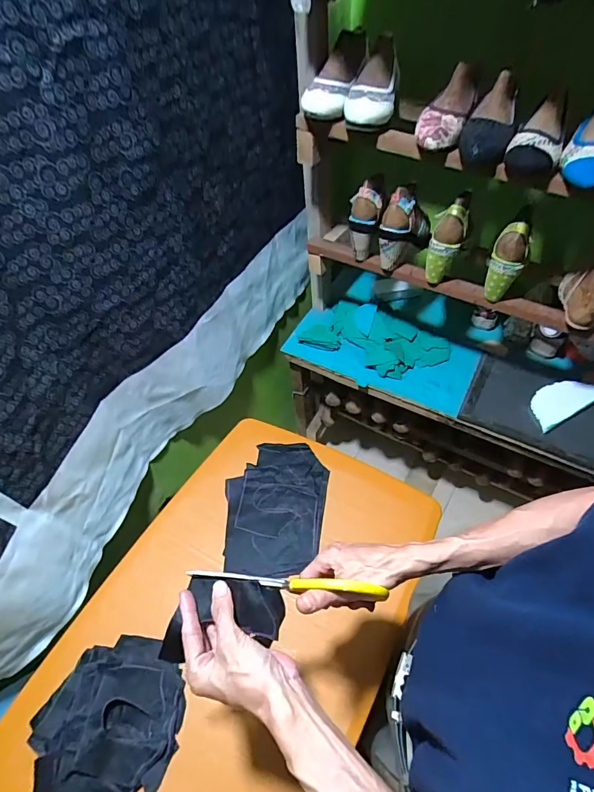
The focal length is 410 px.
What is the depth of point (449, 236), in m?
0.816
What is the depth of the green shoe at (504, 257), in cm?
82.4
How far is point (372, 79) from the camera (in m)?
0.690
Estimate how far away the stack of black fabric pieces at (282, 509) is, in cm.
79.5
